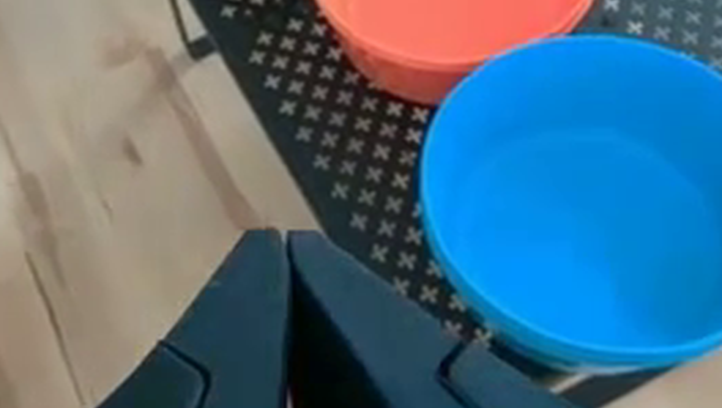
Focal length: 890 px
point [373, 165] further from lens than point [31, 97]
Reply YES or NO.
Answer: NO
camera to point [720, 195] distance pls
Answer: ~33.6 cm
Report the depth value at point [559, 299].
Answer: ~33.4 cm
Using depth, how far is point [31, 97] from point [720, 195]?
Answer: ~41.8 cm
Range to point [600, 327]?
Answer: ~33.1 cm
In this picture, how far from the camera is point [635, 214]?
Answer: ~34.7 cm
